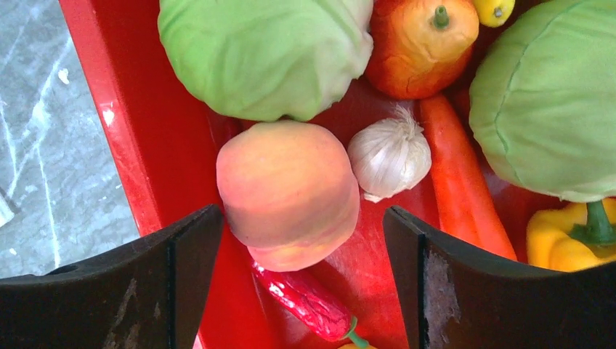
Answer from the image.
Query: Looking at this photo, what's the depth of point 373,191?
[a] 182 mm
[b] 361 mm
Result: [a] 182 mm
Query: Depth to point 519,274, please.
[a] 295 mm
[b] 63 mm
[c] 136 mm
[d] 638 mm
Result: [b] 63 mm
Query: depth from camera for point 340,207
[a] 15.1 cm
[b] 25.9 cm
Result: [a] 15.1 cm
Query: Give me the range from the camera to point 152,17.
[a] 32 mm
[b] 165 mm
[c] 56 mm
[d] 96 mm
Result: [b] 165 mm
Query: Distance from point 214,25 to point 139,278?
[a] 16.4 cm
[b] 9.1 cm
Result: [b] 9.1 cm
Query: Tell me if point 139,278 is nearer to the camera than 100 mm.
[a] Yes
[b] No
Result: [a] Yes
